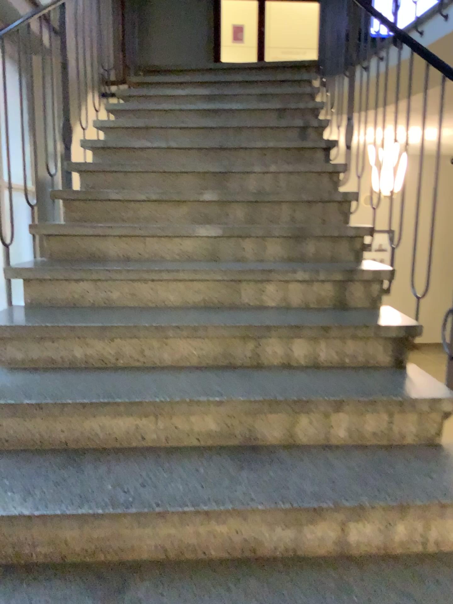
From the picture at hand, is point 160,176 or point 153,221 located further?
point 160,176

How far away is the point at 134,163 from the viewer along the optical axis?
2.97 metres

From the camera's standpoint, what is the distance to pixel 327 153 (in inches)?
119

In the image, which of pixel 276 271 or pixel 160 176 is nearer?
pixel 276 271

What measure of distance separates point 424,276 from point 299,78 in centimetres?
303

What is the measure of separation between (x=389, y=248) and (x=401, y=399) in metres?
0.80

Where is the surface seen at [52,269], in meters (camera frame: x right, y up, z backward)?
(-0.74, 0.11, -2.11)

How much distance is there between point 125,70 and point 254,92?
4.14ft

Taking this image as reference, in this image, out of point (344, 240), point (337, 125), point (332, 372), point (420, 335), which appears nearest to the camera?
point (332, 372)

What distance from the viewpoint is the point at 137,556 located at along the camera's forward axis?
1297 mm

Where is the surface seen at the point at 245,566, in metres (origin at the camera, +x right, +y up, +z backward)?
(0.05, -0.70, -1.29)

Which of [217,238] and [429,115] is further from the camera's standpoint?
[217,238]

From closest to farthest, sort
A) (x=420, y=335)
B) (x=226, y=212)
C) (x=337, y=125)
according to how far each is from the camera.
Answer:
(x=420, y=335), (x=226, y=212), (x=337, y=125)

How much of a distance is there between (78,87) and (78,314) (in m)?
1.87

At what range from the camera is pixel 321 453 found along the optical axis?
1540 millimetres

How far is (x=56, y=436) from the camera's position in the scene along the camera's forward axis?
154 cm

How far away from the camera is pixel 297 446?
5.20ft

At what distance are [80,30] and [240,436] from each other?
2.77 metres

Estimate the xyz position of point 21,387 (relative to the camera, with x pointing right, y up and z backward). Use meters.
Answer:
(-0.66, -0.30, -1.61)

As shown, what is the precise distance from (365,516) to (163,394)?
0.67 meters

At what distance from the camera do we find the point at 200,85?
4.20 m

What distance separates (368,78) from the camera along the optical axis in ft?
8.21

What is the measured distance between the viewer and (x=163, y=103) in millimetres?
3762
